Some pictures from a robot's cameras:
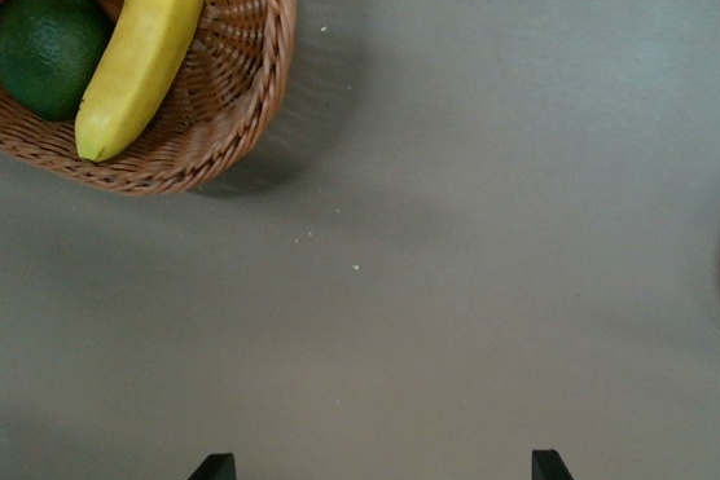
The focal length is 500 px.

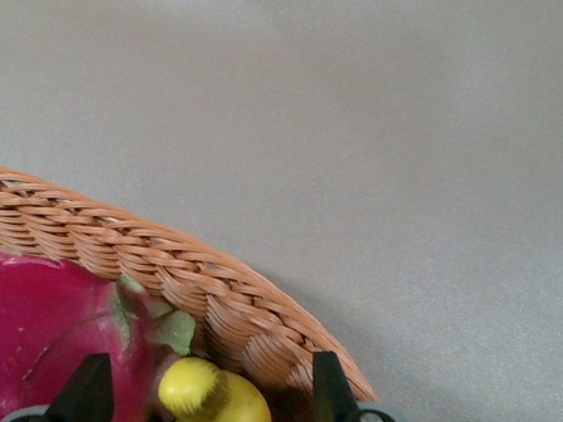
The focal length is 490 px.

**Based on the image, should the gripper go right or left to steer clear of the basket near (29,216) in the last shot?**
right

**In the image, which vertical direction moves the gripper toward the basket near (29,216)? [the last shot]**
up

